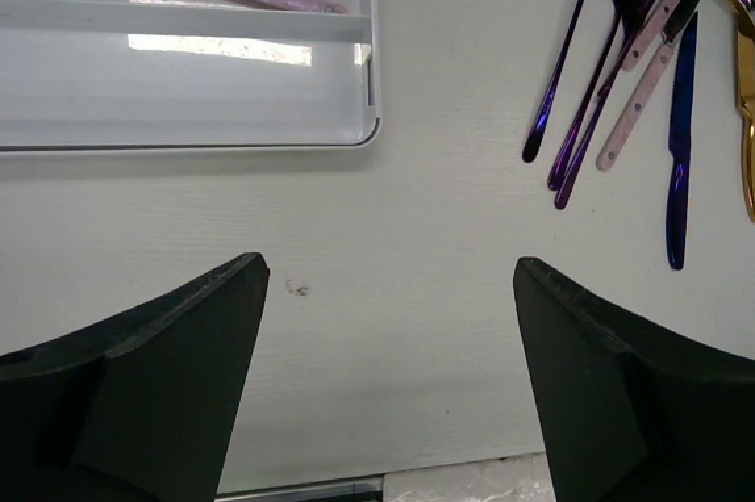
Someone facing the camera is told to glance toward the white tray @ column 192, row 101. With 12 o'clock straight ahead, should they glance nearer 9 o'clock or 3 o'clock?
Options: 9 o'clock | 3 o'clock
3 o'clock
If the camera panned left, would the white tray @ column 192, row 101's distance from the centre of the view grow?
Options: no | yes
no
